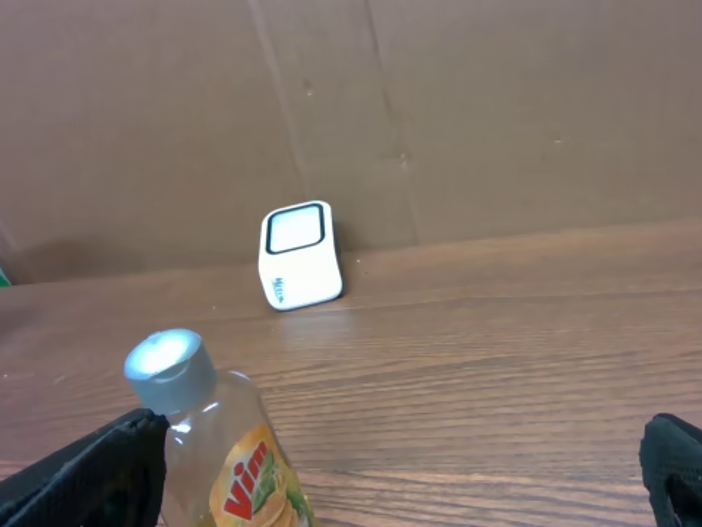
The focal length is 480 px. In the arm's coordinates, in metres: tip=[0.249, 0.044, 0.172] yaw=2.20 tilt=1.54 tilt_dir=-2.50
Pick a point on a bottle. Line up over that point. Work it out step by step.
Bottle: at (233, 483)
Going straight down, the gripper lands: below the picture
Gap right in the picture: about -0.100 m
Gap up in the picture: about 0.072 m
Picture right, in the arm's axes = (cos(yaw), sin(yaw)) = (cos(2.20), sin(2.20)) = (-0.589, 0.808)
Picture up, in the arm's axes = (-sin(yaw), cos(yaw)) = (-0.808, -0.589)
Move = gap right * picture right + gap up * picture up = -0.100 * (-0.589, 0.808) + 0.072 * (-0.808, -0.589) = (0.001, -0.123) m
Target = tip + move = (0.249, 0.044) + (0.001, -0.123) = (0.250, -0.079) m
Length of the move = sqrt(0.001^2 + (-0.123)^2) = 0.123 m
Lined up to begin with (within 0.02 m)? 0.123 >= 0.02, so no
